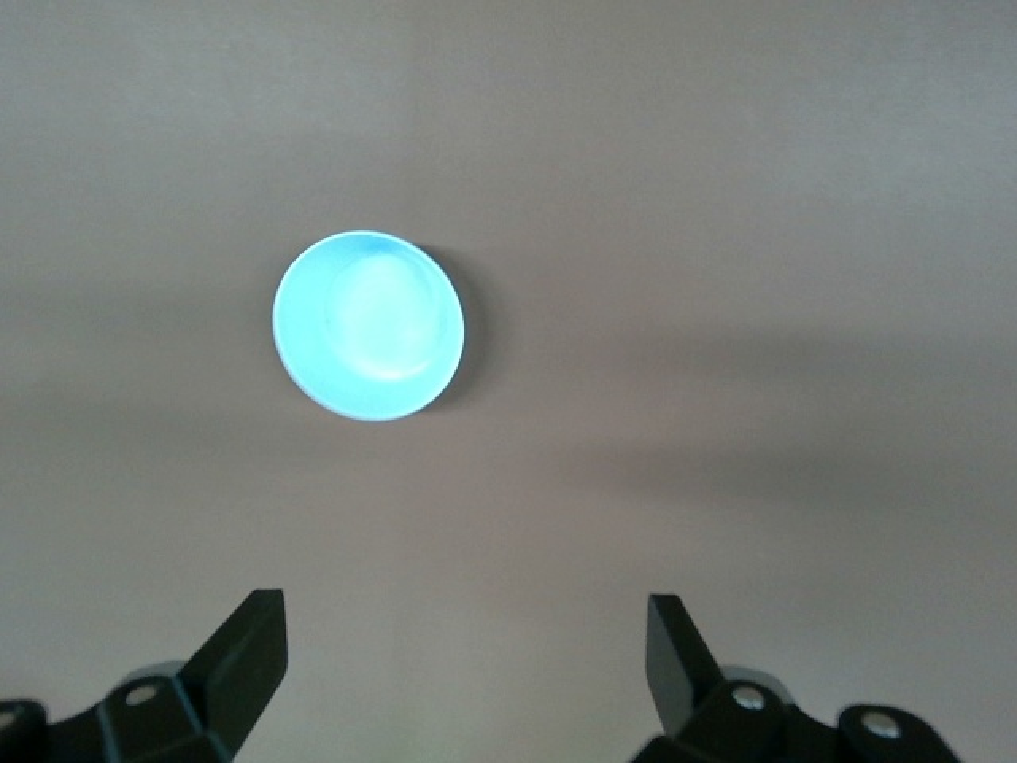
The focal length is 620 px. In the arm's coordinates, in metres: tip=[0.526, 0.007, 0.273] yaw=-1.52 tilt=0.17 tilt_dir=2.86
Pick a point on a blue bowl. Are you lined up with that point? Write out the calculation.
Blue bowl: pixel (366, 310)
Going straight down, the gripper lands at: (514, 363)
Offset right in the picture ≈ -0.100 m
Offset up in the picture ≈ 0.038 m
Picture right, in the arm's axes = (cos(yaw), sin(yaw)) = (cos(-1.52), sin(-1.52)) = (0.051, -0.999)
Picture up, in the arm's axes = (-sin(yaw), cos(yaw)) = (0.999, 0.051)
Move = offset right × picture right + offset up × picture up = -0.100 × (0.051, -0.999) + 0.038 × (0.999, 0.051) = (0.033, 0.102) m
Goal = tip + move = (0.526, 0.007) + (0.033, 0.102) = (0.559, 0.109) m
Length of the move = √(0.033² + 0.102²) = 0.107 m
Lined up (within 0.02 m)? 0.107 ≥ 0.02, so no
